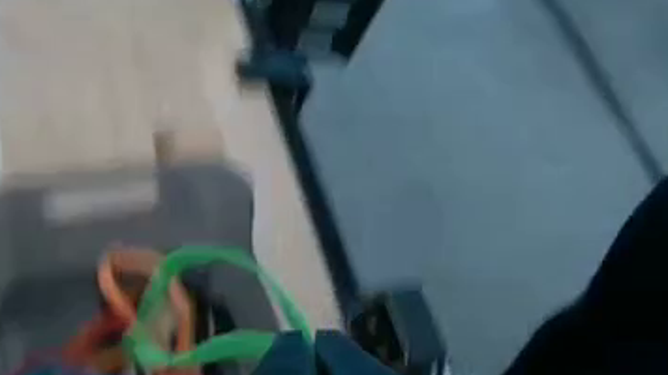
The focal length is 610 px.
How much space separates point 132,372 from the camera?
0.886ft

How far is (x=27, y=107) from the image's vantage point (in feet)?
1.202

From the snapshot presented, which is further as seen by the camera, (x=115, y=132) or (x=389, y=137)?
(x=389, y=137)

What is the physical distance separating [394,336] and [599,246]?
1.598 m

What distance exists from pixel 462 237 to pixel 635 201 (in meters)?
0.659

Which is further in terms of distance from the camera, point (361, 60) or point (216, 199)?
point (361, 60)

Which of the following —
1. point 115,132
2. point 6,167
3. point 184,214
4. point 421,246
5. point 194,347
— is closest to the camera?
point 194,347

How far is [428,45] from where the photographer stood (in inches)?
78.13

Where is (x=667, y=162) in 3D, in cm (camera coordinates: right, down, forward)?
(104.6, -7.3, 211.0)

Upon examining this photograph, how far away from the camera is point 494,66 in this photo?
2.056 metres

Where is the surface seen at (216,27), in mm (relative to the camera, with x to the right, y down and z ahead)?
(-91, -123, 472)

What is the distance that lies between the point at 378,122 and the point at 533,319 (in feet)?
2.104

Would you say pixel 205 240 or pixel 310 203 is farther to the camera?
pixel 310 203

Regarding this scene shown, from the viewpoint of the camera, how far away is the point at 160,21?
453 mm

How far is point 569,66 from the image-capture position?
221.3cm

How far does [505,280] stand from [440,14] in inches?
37.86

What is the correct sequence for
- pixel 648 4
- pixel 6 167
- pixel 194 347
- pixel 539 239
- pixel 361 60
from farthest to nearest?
pixel 648 4 > pixel 361 60 > pixel 539 239 > pixel 6 167 > pixel 194 347

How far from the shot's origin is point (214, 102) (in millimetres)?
430

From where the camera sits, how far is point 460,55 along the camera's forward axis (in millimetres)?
2021

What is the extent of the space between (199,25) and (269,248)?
19.4 cm

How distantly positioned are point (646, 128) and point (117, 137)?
83.80 inches

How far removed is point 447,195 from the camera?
1.654m

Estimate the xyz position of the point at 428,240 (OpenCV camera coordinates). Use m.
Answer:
(0.227, 0.134, 1.540)
